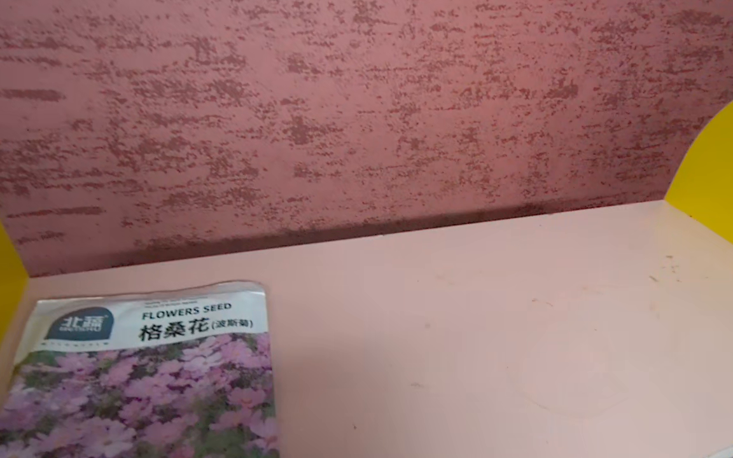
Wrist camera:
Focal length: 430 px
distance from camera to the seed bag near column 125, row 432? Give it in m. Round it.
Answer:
0.17 m
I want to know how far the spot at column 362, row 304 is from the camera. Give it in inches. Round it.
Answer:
10 in
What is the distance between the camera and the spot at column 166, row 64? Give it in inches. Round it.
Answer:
14 in
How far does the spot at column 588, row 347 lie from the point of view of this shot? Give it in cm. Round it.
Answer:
22 cm
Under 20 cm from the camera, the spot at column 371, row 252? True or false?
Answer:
False
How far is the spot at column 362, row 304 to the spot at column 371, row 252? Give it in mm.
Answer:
51 mm
